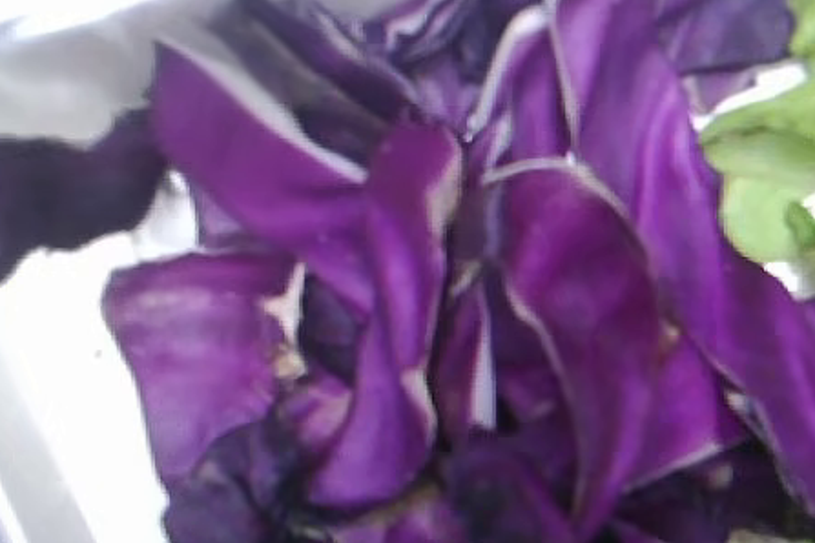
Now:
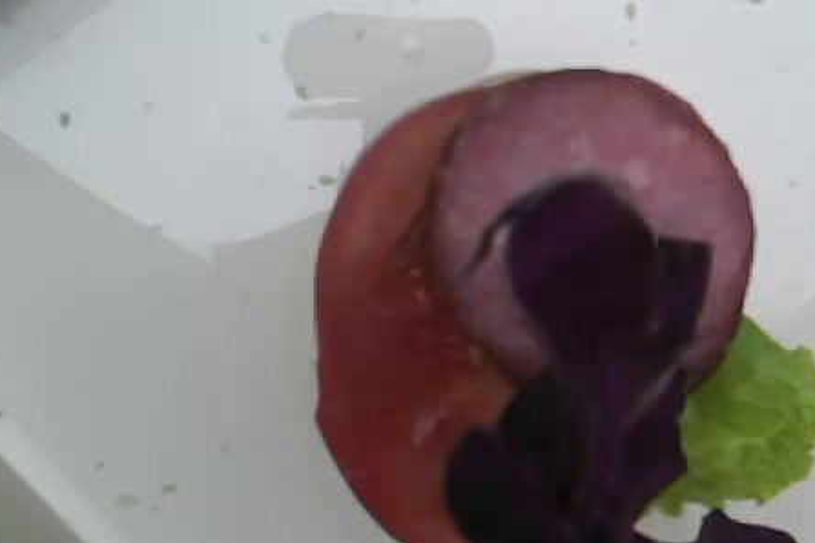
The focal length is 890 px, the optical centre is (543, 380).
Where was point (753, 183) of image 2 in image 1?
out of view
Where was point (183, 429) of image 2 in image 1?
out of view
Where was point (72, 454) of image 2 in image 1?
out of view
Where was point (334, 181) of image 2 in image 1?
out of view
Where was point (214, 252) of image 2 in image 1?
out of view
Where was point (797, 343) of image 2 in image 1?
out of view
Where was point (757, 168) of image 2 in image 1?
out of view
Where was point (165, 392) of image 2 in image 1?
out of view
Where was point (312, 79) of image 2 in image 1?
out of view
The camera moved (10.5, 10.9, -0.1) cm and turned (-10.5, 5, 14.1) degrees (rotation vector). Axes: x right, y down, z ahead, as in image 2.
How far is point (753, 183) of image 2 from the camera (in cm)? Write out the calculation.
Match in image 1: out of view, so can't triangulate
Depth by eye ≈ 19.0 cm
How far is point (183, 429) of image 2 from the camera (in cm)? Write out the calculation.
Match in image 1: out of view, so can't triangulate
Depth by eye ≈ 19.0 cm
